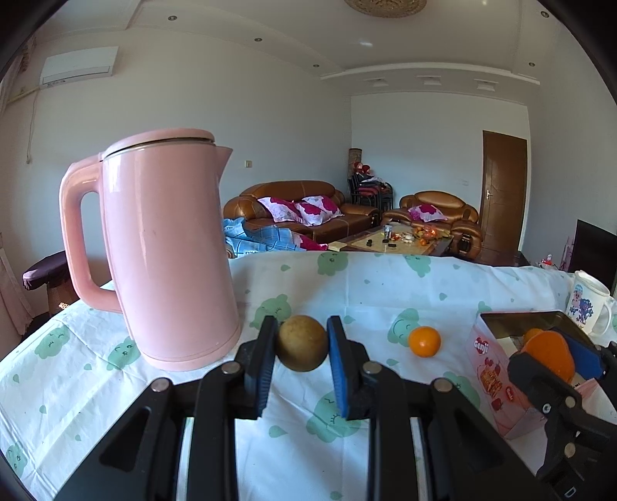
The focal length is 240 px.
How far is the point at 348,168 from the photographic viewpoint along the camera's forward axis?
4.355 m

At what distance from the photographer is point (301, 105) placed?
3.091 metres

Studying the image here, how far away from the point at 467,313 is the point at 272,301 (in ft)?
0.952

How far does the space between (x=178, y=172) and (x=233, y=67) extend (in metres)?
3.115

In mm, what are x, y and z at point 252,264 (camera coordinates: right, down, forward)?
(-74, 2, 352)

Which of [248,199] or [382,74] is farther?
[382,74]

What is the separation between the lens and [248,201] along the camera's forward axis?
2467 millimetres

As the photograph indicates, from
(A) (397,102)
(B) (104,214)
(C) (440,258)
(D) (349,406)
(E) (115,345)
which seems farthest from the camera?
(A) (397,102)

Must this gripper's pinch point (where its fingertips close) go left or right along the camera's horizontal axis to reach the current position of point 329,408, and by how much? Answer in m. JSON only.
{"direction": "right", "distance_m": 0.024}

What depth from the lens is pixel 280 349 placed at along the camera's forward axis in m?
0.104

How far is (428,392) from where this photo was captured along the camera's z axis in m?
0.064

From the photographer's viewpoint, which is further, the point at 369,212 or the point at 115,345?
the point at 369,212

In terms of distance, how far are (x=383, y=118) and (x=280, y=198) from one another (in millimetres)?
2919

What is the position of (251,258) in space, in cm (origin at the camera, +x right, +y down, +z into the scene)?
(-7.8, -0.9, 36.2)

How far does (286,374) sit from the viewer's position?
0.697 ft

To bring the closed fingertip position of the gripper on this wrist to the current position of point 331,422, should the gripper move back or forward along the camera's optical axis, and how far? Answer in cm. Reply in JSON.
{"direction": "forward", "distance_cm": 2.9}

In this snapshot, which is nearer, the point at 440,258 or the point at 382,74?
the point at 440,258

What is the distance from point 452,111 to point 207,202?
15.516 feet

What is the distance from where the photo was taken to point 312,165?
3.570 meters

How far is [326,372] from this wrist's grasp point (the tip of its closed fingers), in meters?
0.116

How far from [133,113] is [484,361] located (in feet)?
8.813

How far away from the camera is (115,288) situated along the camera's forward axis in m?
0.190

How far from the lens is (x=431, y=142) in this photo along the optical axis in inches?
132.94

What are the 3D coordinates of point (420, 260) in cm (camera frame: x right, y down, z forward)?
(18.3, -0.5, 33.3)

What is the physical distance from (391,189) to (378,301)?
4.267 metres

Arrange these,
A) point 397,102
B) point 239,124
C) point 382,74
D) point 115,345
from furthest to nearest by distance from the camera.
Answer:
point 397,102, point 382,74, point 239,124, point 115,345

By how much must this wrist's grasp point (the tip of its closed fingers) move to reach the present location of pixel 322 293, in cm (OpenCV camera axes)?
(2.9, 0.6, 18.5)
